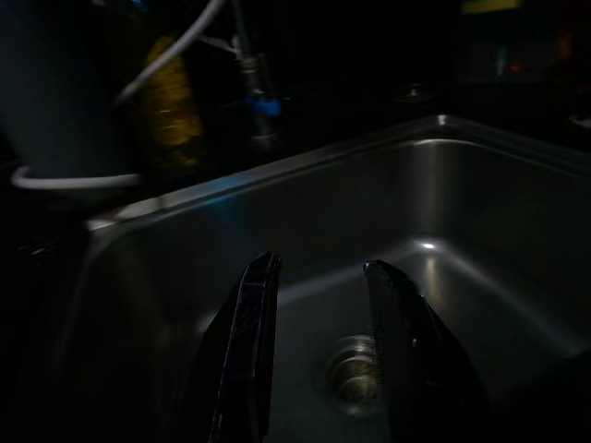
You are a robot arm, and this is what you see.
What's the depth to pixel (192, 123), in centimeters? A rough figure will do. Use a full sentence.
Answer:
Measured from the camera, pixel (192, 123) is 49 centimeters away.
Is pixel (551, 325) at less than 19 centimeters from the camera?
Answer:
No
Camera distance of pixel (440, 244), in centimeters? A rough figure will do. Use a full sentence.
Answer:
Pixel (440, 244) appears at a camera distance of 56 centimeters.
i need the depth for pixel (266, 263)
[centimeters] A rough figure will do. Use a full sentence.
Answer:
The camera sees pixel (266, 263) at a depth of 10 centimeters.
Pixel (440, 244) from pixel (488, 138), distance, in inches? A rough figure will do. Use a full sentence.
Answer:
The vector from pixel (440, 244) to pixel (488, 138) has a length of 7 inches.
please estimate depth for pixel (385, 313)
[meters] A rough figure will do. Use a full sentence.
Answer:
The camera sees pixel (385, 313) at a depth of 0.09 meters.
